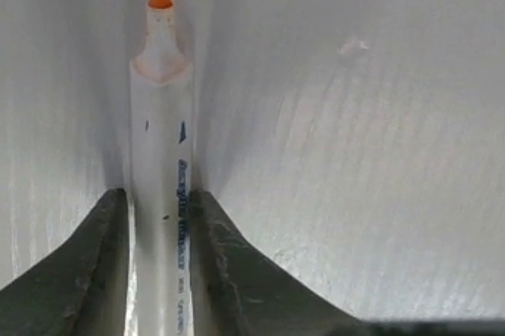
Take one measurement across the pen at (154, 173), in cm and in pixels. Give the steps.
Physical span ≈ 1.3 cm
Endpoints: (131, 173), (190, 173)
Apparent span = 190 − 131 = 59 px
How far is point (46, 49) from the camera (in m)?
0.125
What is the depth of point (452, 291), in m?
0.158
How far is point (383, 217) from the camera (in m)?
0.145
